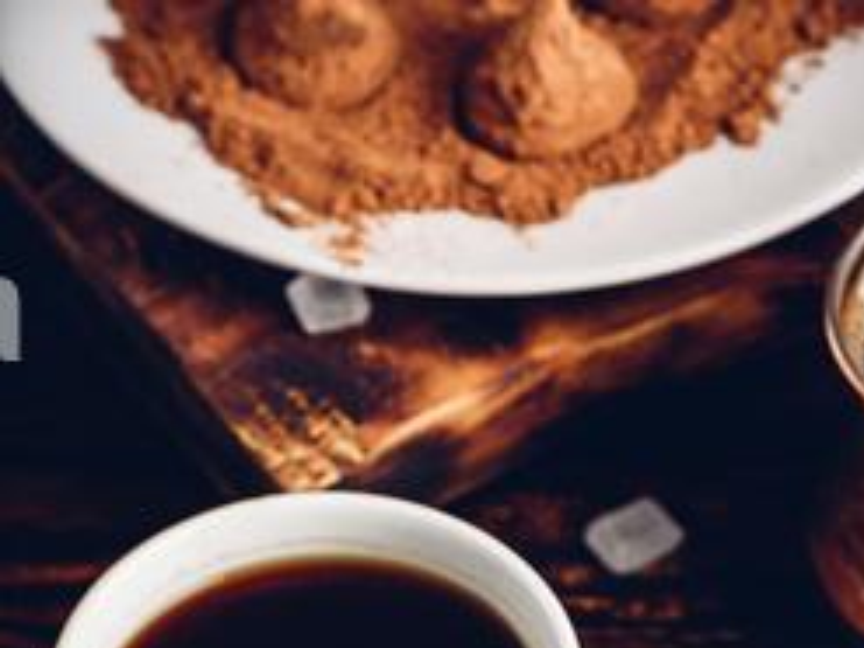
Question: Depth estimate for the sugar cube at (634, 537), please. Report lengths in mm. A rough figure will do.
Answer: Depth: 718mm.

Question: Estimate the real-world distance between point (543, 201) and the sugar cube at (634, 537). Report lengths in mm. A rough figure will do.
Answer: I get 64mm.

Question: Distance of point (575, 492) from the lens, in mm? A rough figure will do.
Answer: Its depth is about 725mm.

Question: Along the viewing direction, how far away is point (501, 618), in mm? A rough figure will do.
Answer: Point (501, 618) sits about 640mm away.

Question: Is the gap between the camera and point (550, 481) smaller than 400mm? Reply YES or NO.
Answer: NO

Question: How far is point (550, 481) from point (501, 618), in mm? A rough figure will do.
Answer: That's roughly 92mm.

